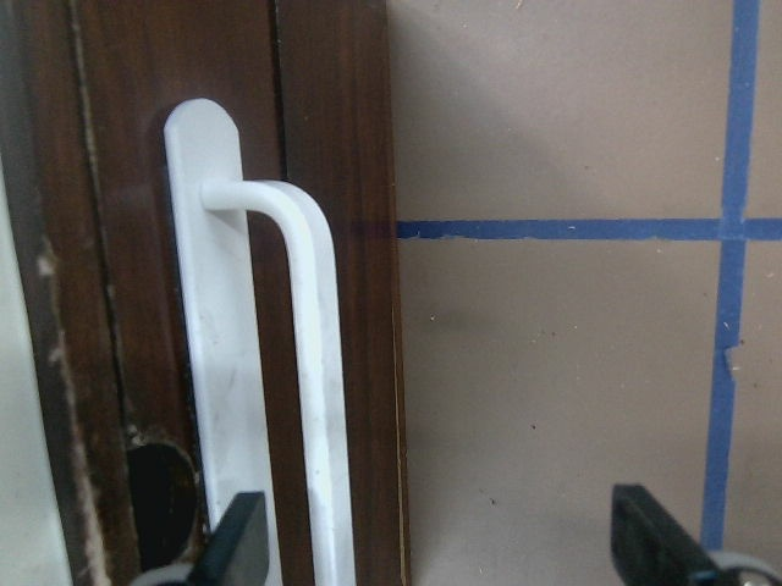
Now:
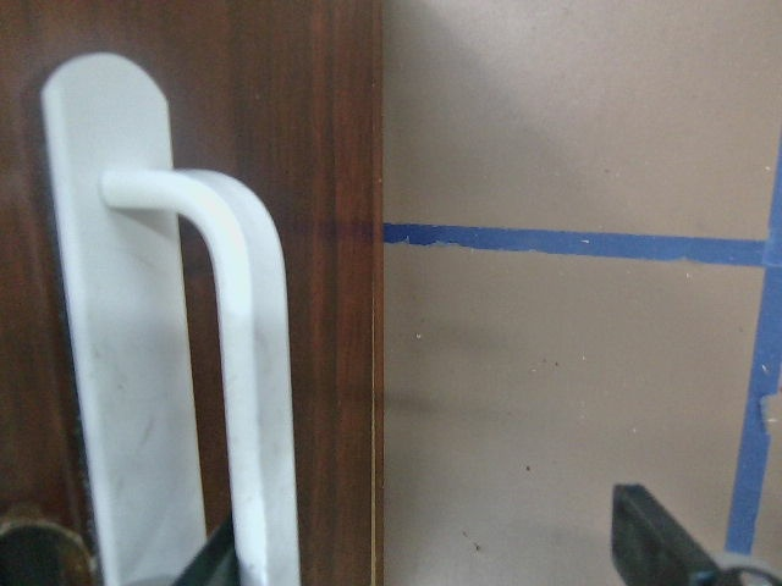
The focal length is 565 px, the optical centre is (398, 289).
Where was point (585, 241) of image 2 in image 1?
[572, 227]
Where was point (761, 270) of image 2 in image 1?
[718, 243]
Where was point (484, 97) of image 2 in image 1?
[479, 110]
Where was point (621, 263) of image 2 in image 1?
[602, 244]
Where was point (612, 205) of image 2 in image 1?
[593, 196]
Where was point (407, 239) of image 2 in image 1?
[418, 235]
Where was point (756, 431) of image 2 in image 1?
[723, 378]
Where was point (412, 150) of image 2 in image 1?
[419, 158]
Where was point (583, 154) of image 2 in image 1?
[566, 154]
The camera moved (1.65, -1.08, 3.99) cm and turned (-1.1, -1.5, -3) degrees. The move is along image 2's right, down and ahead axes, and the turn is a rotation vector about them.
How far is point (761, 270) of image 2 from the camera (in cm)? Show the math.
Match in image 1: (718, 243)
Lens distortion: small
Without the rotation = (718, 243) rotated by (1.1, 1.5, 3) degrees = (741, 249)
Parallax in y = 249 - 270 = -21 px
Pixels from centre = 249 - 289 = -40 px
Depth = (focal length · move down - pixels from centre · move ahead) / parallax = (565 · (-1.08) - (-40) · 3.99) / (-21) = (-610.2 - (-159.6)) / (-21) = -450.6 / (-21) = 21.5 cm
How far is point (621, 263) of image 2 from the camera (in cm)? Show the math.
Match in image 1: (602, 244)
Lens distortion: small
Without the rotation = (602, 244) rotated by (1.1, 1.5, 3) degrees = (622, 244)
Parallax in y = 244 - 263 = -19 px
Pixels from centre = 244 - 289 = -45 px
Depth = (focal length · move down - pixels from centre · move ahead) / parallax = (565 · (-1.08) - (-45) · 3.99) / (-19) = (-610.2 - (-179.55)) / (-19) = -430.65 / (-19) = 22.7 cm
